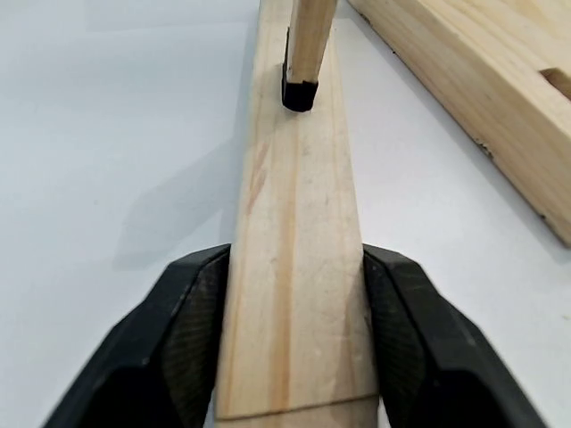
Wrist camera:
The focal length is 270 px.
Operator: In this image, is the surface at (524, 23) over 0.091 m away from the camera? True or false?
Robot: true
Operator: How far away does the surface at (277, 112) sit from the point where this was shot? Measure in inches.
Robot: 4.1 in
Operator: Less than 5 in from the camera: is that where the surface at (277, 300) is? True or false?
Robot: true
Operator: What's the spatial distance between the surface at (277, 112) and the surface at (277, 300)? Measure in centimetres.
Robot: 7.2 cm
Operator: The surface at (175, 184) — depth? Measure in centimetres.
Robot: 10.8 cm
